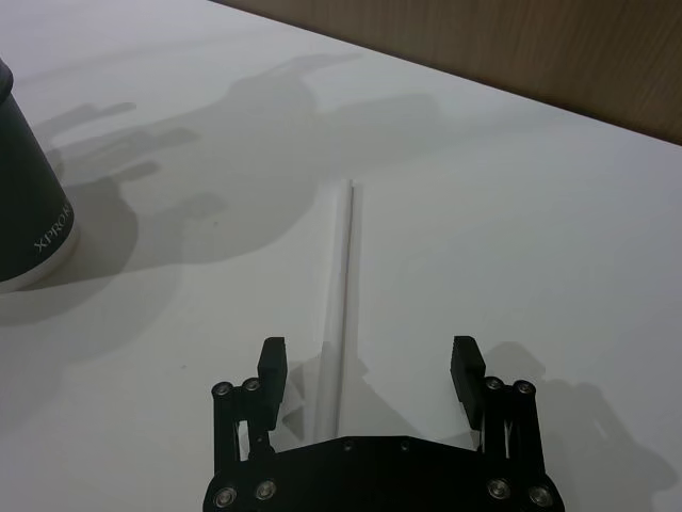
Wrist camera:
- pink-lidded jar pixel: No pink-lidded jar in this image.
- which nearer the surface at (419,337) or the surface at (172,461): The surface at (172,461).
